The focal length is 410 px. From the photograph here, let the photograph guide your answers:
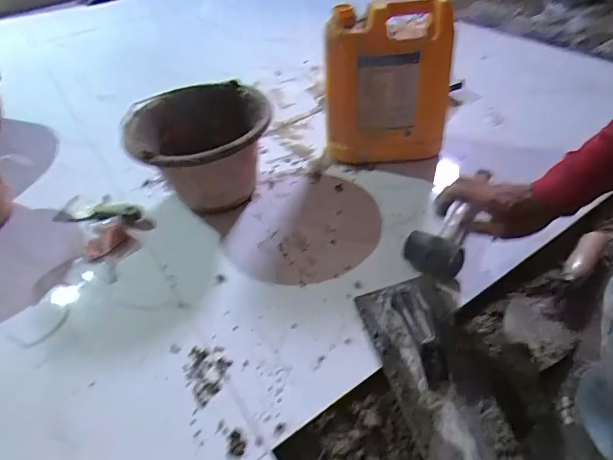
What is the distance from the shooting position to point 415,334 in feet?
1.56

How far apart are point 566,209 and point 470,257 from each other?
0.476 feet

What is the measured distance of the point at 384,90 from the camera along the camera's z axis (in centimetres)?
77.7

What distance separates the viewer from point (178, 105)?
730 mm

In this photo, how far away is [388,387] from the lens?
0.50 meters

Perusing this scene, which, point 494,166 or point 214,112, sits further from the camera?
point 494,166

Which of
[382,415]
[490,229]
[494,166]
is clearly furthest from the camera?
[494,166]

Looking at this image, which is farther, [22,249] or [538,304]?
[22,249]

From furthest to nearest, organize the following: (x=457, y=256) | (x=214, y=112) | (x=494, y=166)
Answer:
(x=494, y=166)
(x=214, y=112)
(x=457, y=256)

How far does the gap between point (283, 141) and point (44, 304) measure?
0.56 meters

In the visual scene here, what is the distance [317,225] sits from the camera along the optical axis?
2.408 feet

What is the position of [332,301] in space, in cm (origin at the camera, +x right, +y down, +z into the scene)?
(3.8, 10.6, 60.6)

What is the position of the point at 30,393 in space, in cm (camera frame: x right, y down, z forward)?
(-36.0, 21.4, 52.9)

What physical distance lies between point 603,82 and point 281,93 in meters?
0.81

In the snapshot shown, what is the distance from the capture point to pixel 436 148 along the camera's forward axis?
32.68 inches

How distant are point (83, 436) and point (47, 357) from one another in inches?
5.54

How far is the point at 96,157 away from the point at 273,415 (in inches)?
29.48

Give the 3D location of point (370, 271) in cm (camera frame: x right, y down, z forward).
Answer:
(9.9, 6.5, 63.2)

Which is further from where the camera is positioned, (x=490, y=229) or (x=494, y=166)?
(x=494, y=166)

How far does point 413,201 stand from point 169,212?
466 millimetres

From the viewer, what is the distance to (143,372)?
1.795 feet

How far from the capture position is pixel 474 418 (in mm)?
452

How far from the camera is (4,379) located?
0.54 metres
